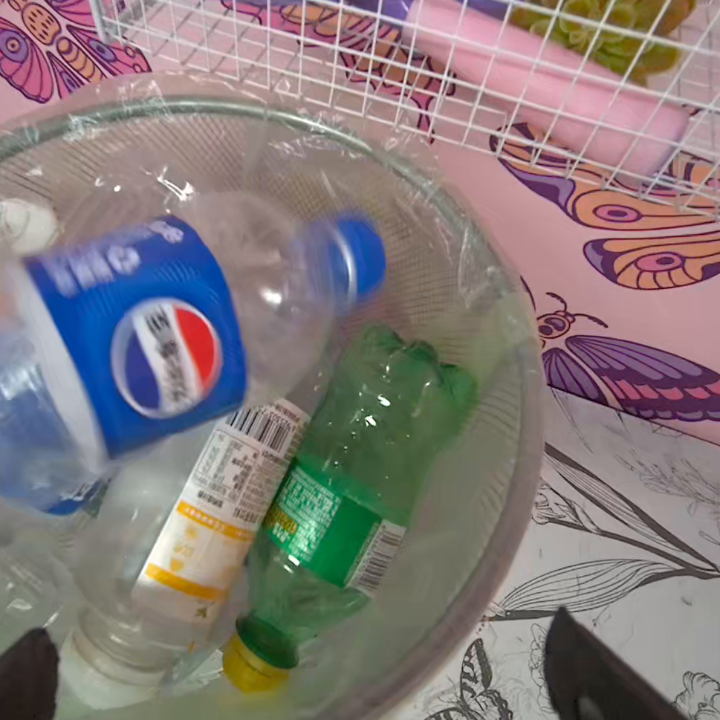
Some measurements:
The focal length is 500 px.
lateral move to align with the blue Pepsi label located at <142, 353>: Left by 0.06 meters
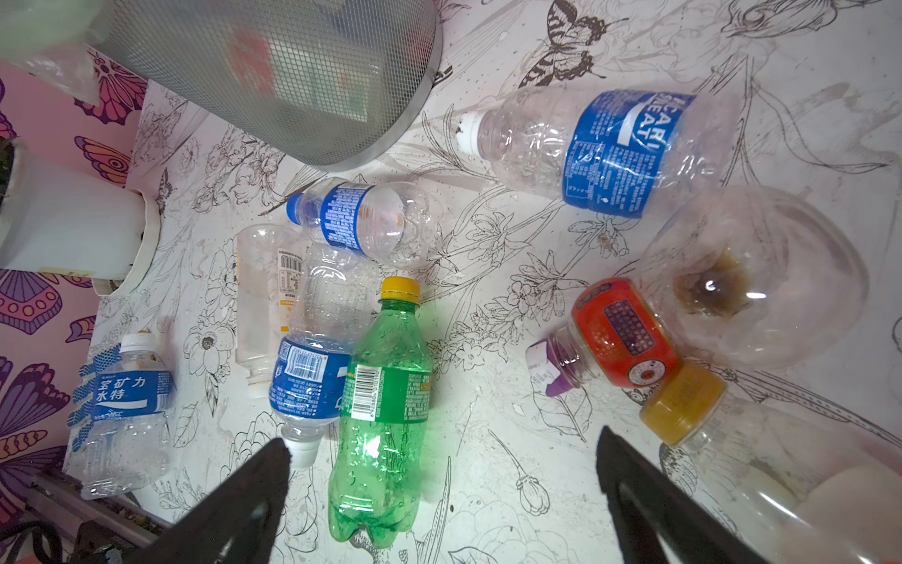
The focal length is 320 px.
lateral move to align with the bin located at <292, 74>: Left by 0.11 meters
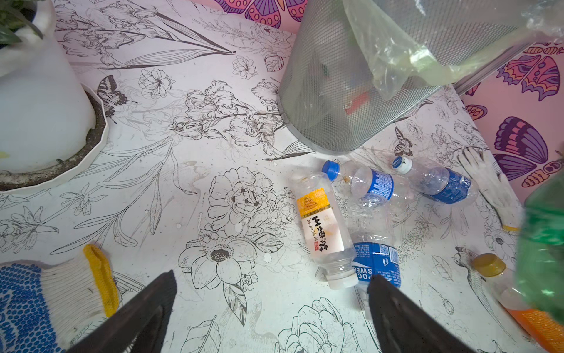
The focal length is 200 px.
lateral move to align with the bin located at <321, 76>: Right by 0.07 meters
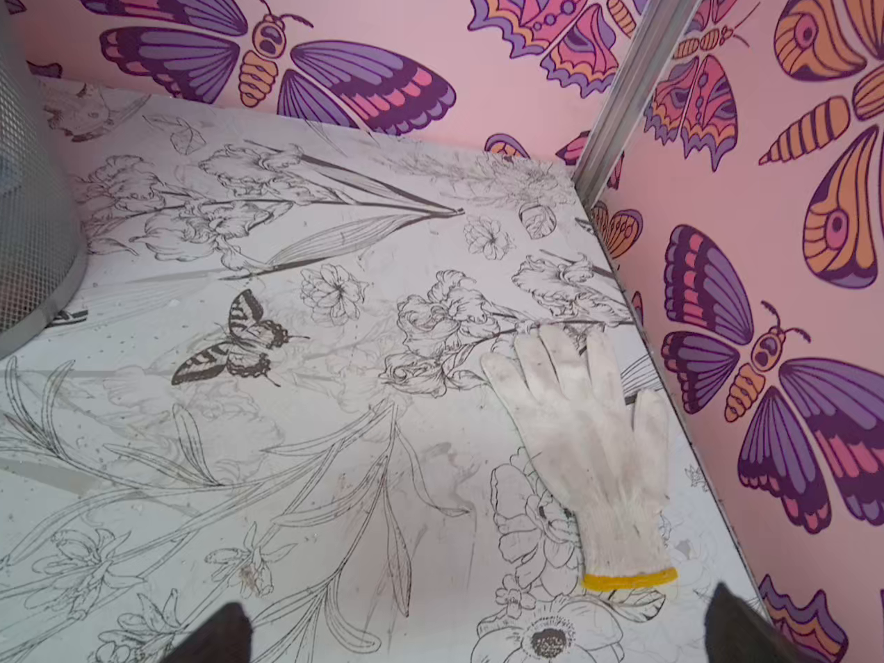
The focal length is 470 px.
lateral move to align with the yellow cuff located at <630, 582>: Right by 0.10 meters
